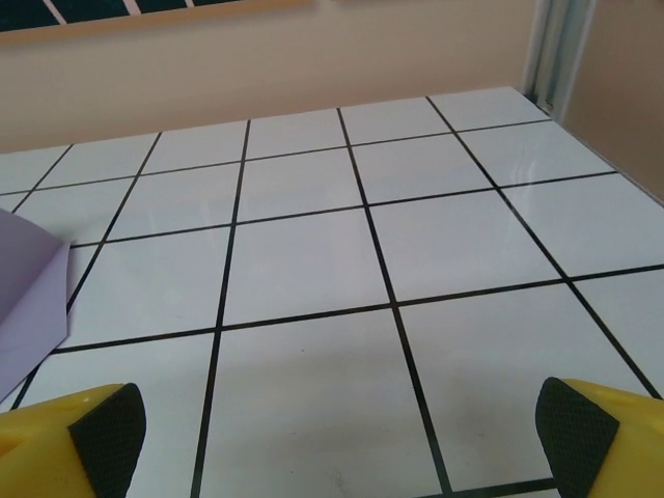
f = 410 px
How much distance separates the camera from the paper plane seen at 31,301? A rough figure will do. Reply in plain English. The paper plane seen at 31,301 sits about 26 cm away.
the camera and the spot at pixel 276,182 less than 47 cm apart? yes
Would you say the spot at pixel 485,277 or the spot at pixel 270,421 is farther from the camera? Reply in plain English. It would be the spot at pixel 485,277.
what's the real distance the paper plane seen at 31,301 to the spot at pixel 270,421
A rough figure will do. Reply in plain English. They're about 19 cm apart.
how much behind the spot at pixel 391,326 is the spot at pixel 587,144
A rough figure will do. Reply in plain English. 13 cm more distance.
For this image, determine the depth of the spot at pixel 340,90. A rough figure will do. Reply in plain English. That's 46 cm.
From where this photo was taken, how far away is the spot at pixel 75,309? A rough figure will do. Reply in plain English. Maybe 25 cm.
